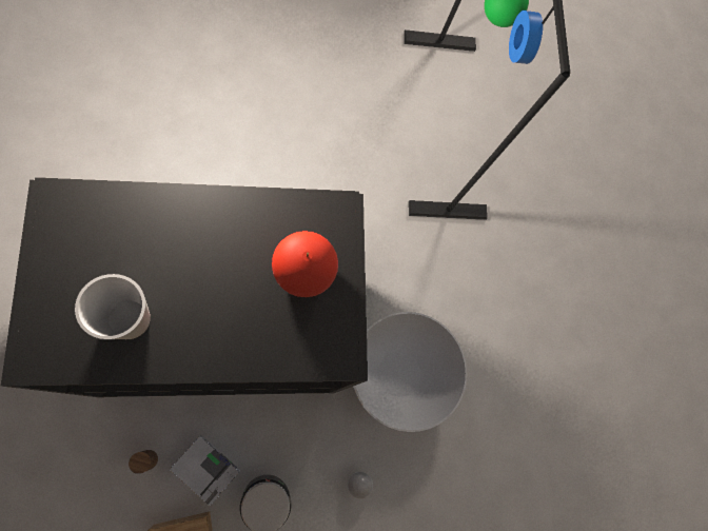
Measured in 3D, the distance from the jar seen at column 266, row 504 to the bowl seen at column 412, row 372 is 33.9 centimeters.
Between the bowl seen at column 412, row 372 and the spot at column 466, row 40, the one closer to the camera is the bowl seen at column 412, row 372.
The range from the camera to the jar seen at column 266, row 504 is 84.6 centimeters.
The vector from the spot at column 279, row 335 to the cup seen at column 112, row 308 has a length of 18.8 centimeters.
